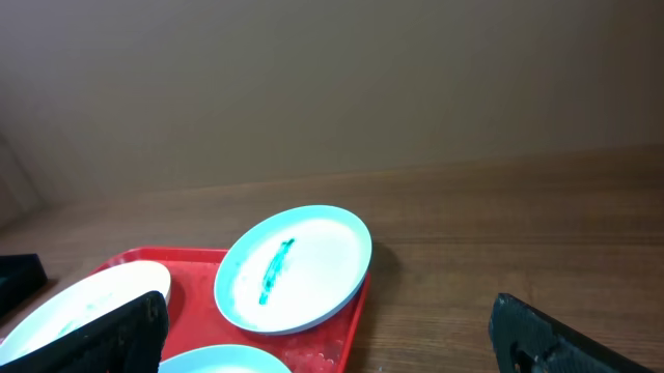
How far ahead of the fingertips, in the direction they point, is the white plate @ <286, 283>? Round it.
22 centimeters.

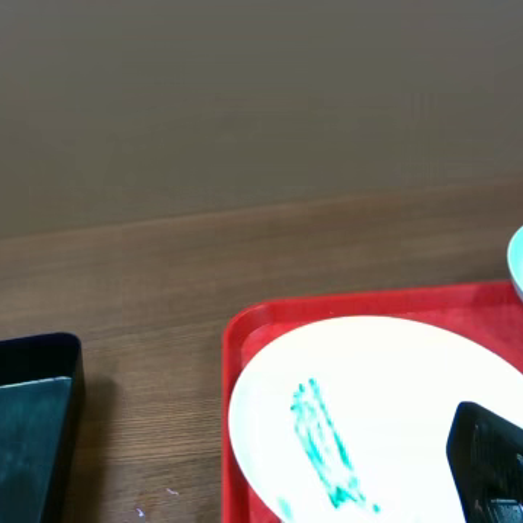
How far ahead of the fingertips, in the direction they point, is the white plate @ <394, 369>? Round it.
19 centimeters.

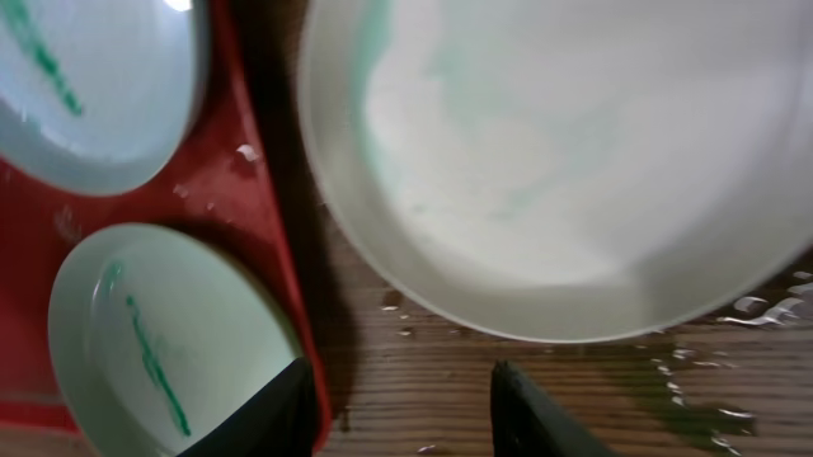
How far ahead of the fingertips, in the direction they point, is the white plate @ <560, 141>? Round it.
9 centimeters.

